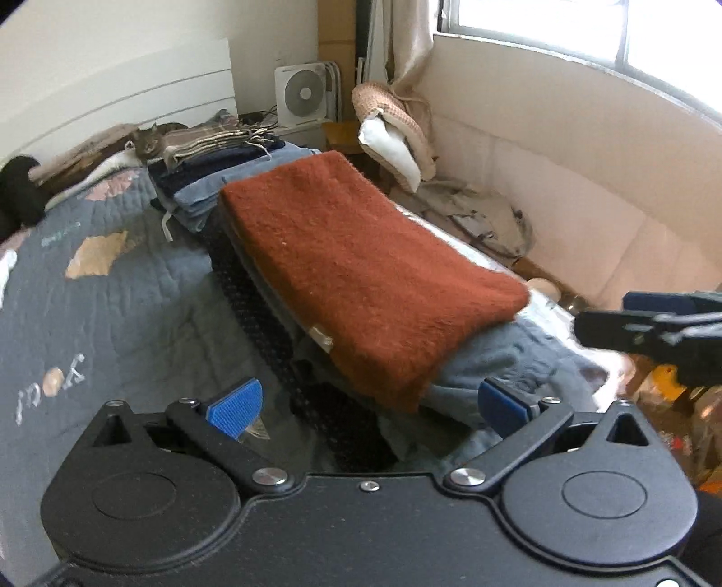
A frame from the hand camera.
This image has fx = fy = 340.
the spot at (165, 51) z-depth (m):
1.09
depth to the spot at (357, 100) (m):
1.17
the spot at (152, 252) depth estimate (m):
0.65
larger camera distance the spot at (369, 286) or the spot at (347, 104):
spot at (347, 104)
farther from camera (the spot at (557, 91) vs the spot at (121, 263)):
spot at (557, 91)
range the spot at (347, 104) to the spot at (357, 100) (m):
0.50
